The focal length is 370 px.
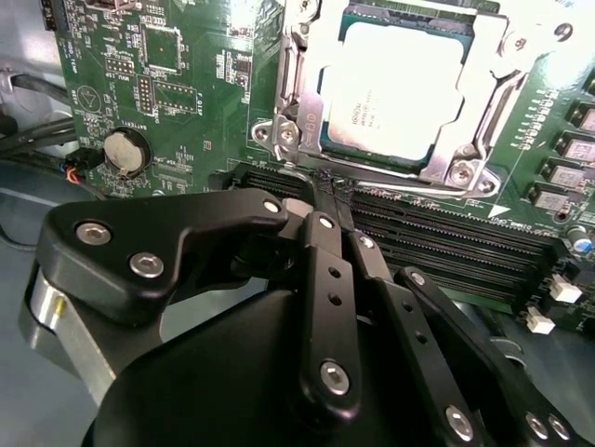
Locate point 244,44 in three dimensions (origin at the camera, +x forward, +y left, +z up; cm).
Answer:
(14.0, 2.0, 6.8)

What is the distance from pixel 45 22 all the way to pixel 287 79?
4.07 inches

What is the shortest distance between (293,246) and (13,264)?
0.461 ft

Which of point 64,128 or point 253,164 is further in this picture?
point 64,128

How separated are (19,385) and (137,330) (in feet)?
0.302

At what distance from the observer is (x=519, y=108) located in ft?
0.421

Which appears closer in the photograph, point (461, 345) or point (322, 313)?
point (322, 313)

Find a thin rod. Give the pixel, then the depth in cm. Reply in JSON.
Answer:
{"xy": [400, 183], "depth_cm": 15.3}

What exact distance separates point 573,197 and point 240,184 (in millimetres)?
132

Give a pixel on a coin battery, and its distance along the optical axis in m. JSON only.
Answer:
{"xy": [125, 148], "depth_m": 0.173}

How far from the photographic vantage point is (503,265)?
16.1cm

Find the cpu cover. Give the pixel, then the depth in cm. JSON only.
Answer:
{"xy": [307, 94], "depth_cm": 13.8}

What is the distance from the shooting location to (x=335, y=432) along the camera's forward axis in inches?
2.38

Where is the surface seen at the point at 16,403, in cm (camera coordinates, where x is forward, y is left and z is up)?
(12.0, 9.2, -6.0)

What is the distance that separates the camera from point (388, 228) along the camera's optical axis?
0.542ft

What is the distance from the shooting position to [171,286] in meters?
0.070

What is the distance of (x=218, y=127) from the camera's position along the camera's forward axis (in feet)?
0.530

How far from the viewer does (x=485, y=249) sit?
0.159 m

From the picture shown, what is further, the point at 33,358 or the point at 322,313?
the point at 33,358

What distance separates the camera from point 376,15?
4.68 inches

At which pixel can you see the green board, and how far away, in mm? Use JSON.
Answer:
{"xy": [185, 85], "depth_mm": 155}
